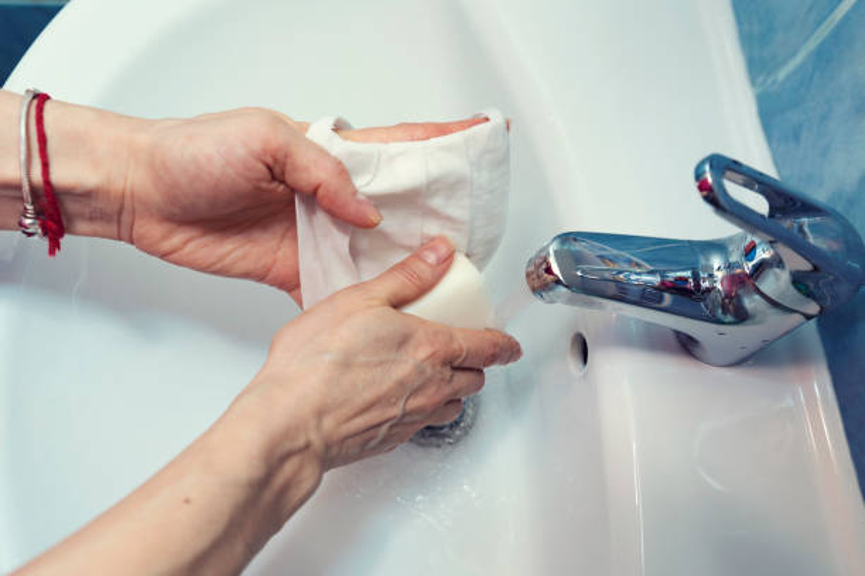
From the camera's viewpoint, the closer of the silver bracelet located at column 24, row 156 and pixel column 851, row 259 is pixel column 851, row 259.
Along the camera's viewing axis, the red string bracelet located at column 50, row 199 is 402 millimeters out.
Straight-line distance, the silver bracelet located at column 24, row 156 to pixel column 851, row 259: 364 millimeters.
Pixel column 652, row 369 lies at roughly 340 millimeters from the camera.
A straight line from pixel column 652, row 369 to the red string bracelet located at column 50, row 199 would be 294 millimeters long.
